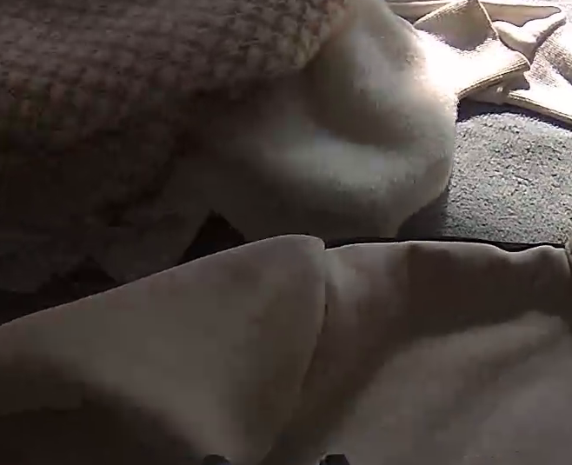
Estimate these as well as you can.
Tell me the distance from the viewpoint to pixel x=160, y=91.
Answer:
~30.9 cm
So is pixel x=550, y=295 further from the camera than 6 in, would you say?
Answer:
yes
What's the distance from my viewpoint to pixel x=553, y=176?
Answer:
~32.9 cm
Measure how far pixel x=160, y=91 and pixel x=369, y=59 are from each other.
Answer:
~12.2 cm
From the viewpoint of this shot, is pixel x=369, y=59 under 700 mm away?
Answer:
yes
